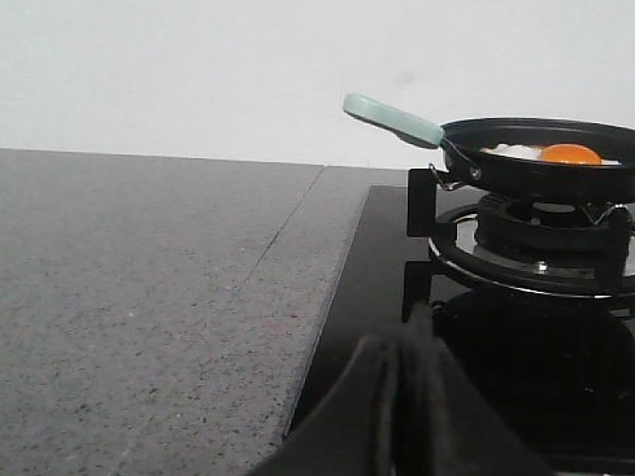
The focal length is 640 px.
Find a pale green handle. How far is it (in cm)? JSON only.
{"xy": [391, 118], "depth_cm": 35.5}
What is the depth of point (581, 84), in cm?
69.8
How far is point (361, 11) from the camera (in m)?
0.676
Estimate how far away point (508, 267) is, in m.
0.420
